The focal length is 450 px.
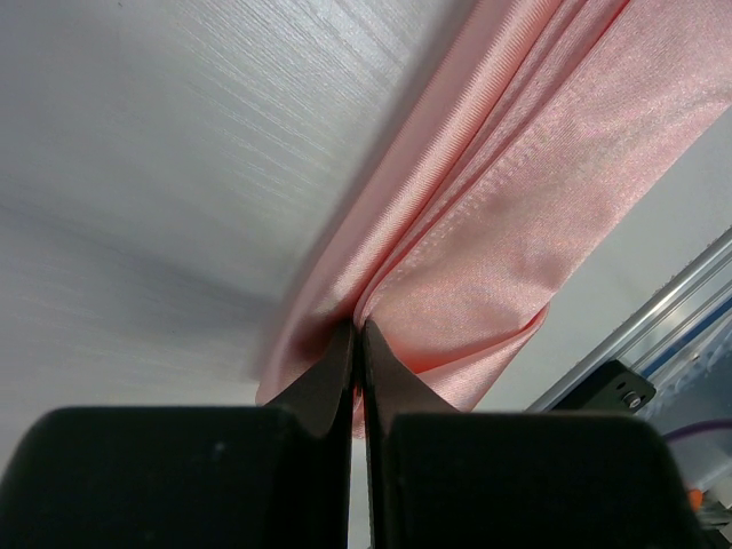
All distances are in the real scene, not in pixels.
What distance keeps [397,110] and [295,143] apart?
27 mm

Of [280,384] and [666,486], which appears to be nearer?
[666,486]

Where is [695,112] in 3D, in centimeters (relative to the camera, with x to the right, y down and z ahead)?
(11.1, -5.5, 15.0)

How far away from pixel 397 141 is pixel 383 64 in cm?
2.0

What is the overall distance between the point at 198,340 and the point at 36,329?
0.040m

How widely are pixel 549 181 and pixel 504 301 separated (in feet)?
0.151

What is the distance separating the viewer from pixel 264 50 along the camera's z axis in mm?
95

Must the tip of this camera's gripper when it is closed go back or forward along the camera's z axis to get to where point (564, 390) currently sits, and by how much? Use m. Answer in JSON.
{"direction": "forward", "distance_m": 0.106}

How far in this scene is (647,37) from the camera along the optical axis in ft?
0.409

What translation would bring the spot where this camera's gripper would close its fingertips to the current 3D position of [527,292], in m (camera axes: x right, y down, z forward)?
(0.063, -0.013, 0.018)

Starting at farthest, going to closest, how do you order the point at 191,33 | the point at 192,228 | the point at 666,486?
the point at 192,228
the point at 191,33
the point at 666,486

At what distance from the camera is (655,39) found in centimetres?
12.6

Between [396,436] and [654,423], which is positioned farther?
[654,423]

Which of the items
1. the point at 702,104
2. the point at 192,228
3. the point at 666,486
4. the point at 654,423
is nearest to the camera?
the point at 666,486

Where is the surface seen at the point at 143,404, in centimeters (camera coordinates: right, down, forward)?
(-7.1, 4.0, 14.1)

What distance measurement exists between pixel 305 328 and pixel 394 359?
0.043 metres

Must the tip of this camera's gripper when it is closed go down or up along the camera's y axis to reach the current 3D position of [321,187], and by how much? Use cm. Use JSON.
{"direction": "up", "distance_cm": 4.2}

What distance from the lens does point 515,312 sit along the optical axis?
0.556 feet

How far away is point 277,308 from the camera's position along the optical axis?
0.455 feet

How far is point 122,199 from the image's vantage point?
102mm

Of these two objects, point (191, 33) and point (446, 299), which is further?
point (446, 299)

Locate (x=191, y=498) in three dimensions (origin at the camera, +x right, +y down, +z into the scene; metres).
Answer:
(-0.012, 0.015, 0.030)

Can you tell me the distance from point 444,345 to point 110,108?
0.126 m

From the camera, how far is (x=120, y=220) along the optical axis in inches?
4.12

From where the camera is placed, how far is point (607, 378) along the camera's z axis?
0.257 metres

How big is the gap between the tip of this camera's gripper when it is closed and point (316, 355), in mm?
16

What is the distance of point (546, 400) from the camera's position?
0.832 feet
